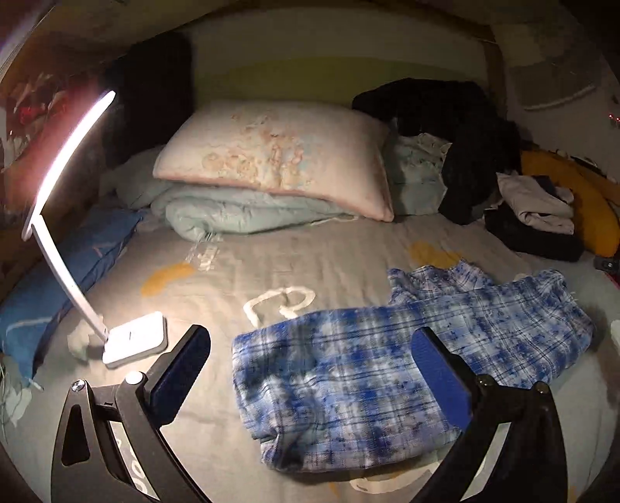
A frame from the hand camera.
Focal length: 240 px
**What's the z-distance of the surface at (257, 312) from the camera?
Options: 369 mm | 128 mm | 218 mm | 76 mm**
369 mm

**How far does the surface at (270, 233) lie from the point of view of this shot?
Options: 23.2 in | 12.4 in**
23.2 in

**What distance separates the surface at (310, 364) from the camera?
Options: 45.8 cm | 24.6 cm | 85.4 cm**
24.6 cm

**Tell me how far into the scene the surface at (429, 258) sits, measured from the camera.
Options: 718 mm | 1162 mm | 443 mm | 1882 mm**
443 mm

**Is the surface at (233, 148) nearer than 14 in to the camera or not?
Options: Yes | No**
No

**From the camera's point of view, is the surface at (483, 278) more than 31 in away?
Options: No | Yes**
No

